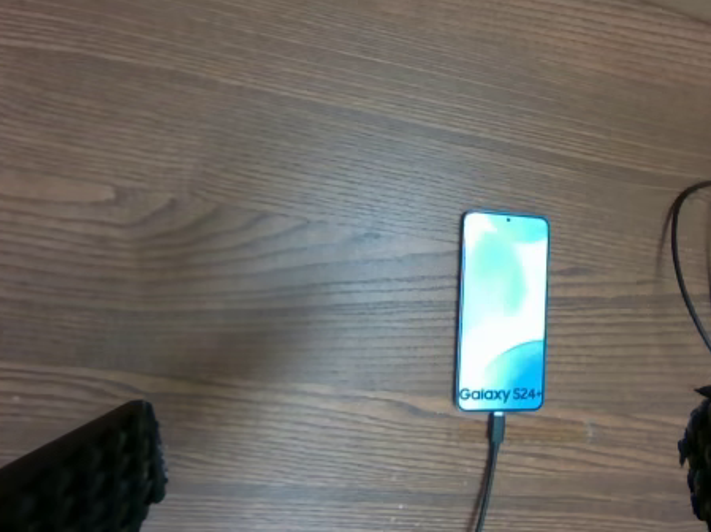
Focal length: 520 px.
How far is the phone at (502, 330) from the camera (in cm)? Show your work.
Actual size ≈ 15.6 cm
Edges: (499, 410), (507, 214)
Size in the image = √((507 − 499)² + (410 − 214)²) = 196 px
Depth = focal length × actual size / size in the image = 520 × 15.6 / 196 = 41.4 cm
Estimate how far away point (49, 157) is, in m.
0.341
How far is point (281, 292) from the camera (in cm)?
37.6
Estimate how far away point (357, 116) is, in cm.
39.8
